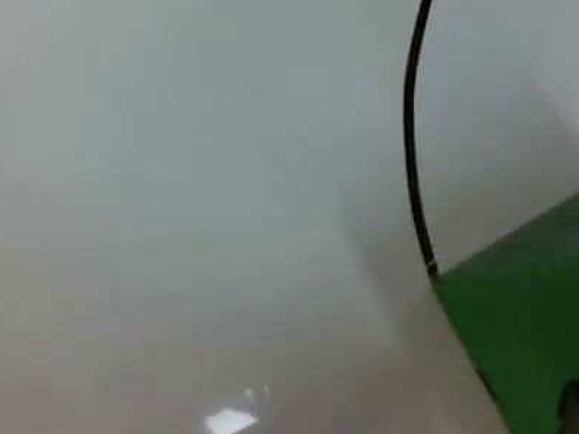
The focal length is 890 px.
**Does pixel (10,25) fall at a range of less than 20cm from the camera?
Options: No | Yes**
Yes

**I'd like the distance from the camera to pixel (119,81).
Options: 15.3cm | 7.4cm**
15.3cm

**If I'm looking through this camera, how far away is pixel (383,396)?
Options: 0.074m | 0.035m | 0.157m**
0.157m

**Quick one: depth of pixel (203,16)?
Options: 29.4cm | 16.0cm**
16.0cm

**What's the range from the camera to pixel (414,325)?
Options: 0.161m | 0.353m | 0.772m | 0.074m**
0.161m

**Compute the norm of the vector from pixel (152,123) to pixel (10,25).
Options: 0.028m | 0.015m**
0.028m

